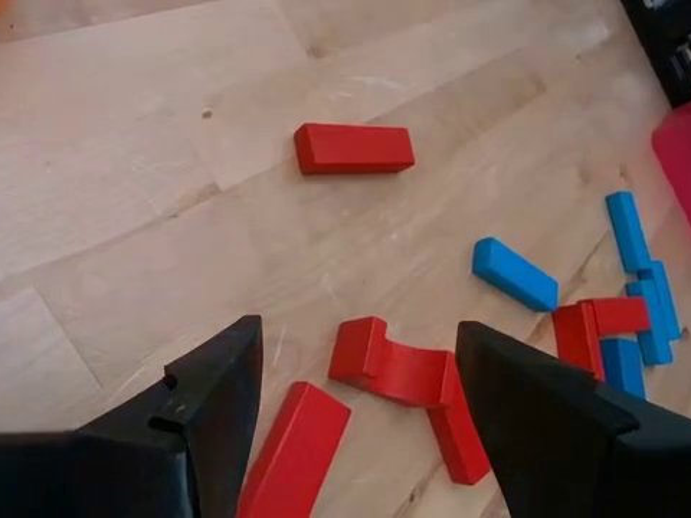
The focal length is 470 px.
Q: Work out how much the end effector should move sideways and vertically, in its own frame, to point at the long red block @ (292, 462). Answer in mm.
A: 23 millimeters left / 99 millimeters down
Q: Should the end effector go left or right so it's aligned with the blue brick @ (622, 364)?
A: right
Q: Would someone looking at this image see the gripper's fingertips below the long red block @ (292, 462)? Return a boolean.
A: false
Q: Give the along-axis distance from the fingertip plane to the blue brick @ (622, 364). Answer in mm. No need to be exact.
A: approximately 202 millimeters
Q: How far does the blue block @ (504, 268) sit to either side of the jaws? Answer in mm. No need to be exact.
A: 115 millimeters right
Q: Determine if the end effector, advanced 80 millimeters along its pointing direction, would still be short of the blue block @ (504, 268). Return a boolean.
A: true
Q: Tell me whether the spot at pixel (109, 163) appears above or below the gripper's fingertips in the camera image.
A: above
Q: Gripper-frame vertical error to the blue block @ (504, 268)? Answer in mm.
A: 56 millimeters down
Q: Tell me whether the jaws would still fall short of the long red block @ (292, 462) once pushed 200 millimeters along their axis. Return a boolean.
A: false
